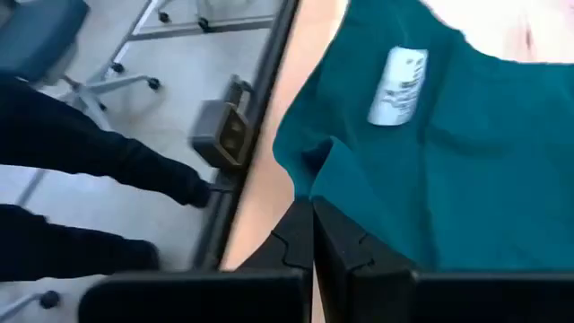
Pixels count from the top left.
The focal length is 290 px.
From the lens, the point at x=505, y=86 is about 24 centimetres away.
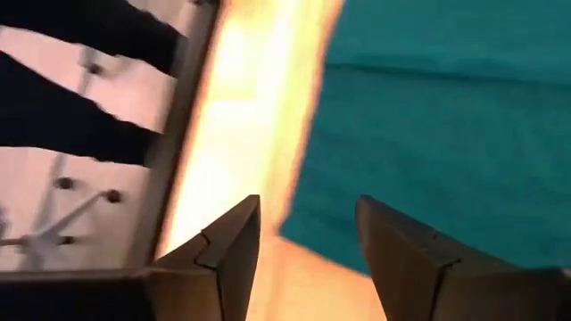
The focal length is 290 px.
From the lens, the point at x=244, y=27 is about 22 centimetres away.
